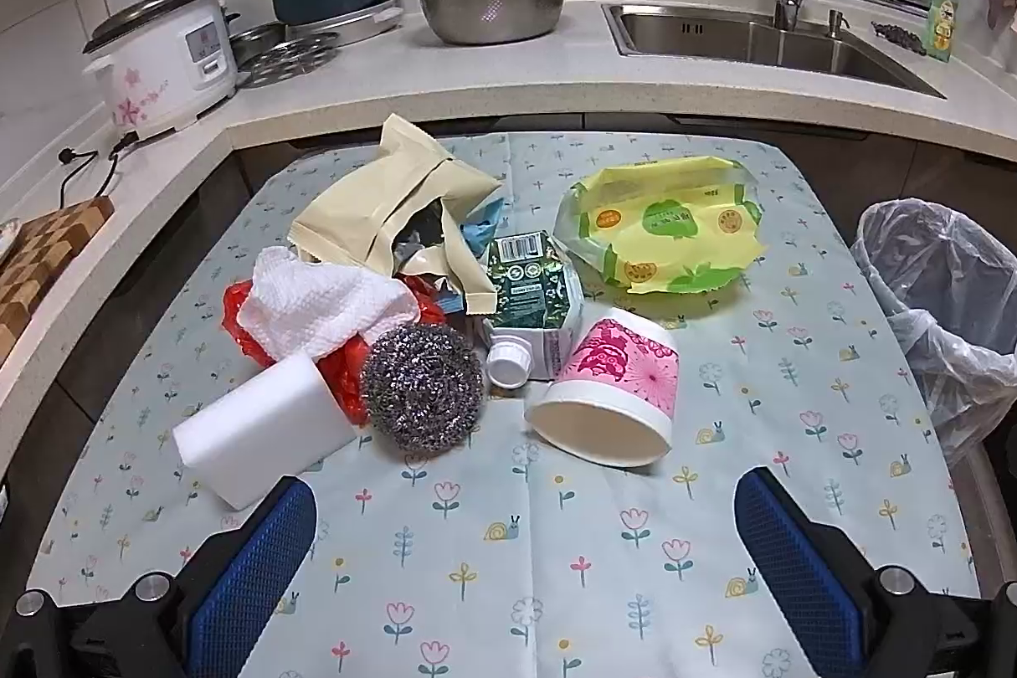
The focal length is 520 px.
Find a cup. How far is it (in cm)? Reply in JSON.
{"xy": [609, 402], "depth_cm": 26.3}
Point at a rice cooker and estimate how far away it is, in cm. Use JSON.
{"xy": [163, 62], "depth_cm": 55.6}
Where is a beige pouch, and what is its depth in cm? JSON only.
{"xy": [353, 220], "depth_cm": 32.7}
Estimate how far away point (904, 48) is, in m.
0.80
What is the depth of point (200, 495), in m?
0.29
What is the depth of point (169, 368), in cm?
38.5
